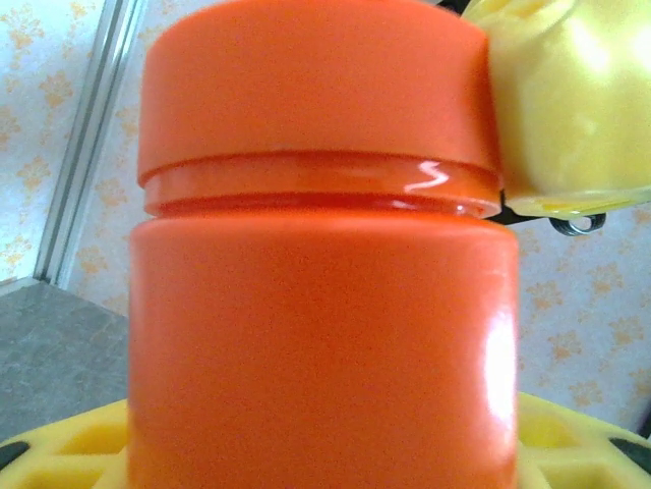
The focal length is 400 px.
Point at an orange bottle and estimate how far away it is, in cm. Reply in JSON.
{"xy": [323, 285], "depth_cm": 4.7}
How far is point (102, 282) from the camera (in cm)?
68.6
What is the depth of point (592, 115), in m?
0.05
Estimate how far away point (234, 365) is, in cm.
4.9
